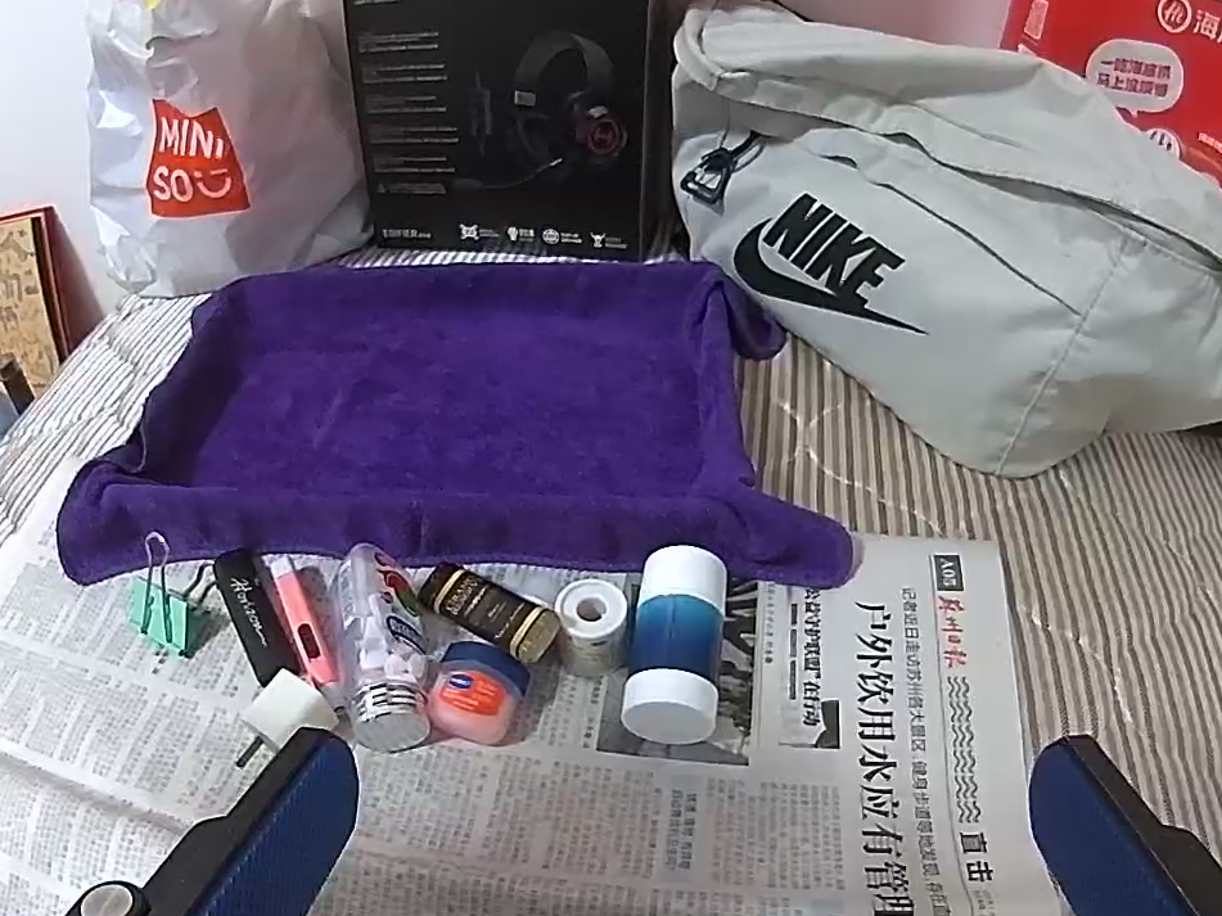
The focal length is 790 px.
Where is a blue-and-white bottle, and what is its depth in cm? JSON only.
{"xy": [675, 644], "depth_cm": 29.7}
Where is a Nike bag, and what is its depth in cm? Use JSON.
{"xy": [1000, 292], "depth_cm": 34.9}
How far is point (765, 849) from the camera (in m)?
0.269
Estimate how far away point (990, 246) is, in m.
0.349
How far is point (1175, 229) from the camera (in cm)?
28.5
